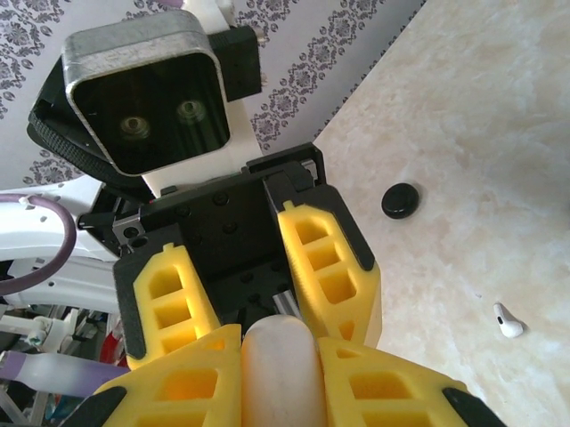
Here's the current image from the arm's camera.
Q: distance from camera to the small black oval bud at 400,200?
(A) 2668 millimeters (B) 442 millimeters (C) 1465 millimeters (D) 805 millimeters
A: B
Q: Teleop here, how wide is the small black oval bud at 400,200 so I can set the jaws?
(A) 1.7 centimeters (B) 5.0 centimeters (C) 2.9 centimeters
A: B
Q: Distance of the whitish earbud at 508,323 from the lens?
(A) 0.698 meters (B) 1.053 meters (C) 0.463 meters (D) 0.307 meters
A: D
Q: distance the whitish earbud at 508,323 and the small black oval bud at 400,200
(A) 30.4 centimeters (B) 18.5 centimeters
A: B
